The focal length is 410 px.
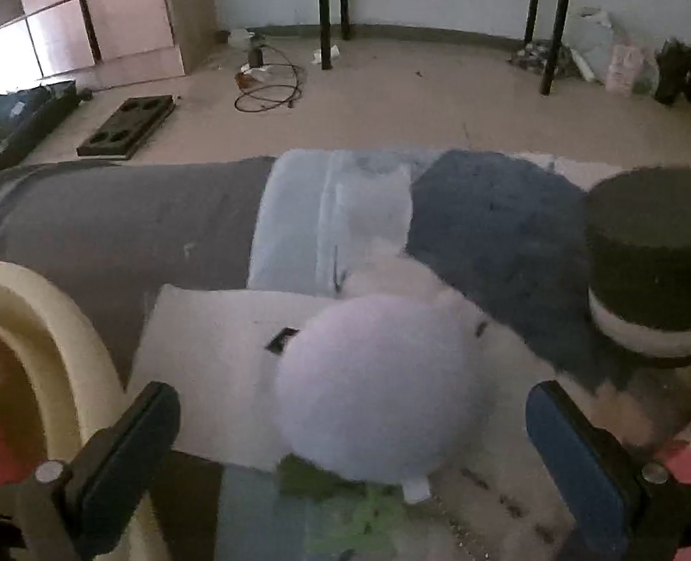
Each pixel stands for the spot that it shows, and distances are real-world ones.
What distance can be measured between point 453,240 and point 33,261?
0.22 metres

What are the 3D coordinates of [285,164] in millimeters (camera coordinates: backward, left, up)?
(-214, 32, 63)

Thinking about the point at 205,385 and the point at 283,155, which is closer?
the point at 205,385

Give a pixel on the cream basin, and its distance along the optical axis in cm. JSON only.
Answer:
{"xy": [44, 310], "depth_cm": 12.9}

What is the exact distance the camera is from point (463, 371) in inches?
4.67

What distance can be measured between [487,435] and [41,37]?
2186mm

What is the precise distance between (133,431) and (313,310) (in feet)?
0.29

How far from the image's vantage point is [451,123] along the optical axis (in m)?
1.22

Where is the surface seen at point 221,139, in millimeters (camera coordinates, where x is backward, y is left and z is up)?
(-1152, 379, 427)

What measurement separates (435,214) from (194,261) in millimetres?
114

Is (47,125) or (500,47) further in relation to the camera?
(500,47)

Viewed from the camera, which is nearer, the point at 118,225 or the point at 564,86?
the point at 118,225

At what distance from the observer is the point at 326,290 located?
16.6 centimetres

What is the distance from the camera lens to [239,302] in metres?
0.16

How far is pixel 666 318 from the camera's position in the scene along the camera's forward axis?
0.10m

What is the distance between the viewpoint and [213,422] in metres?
0.14

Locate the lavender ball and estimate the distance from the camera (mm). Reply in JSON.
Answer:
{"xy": [380, 386], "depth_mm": 113}

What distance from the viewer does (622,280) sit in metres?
0.11

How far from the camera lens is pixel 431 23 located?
1.67 m
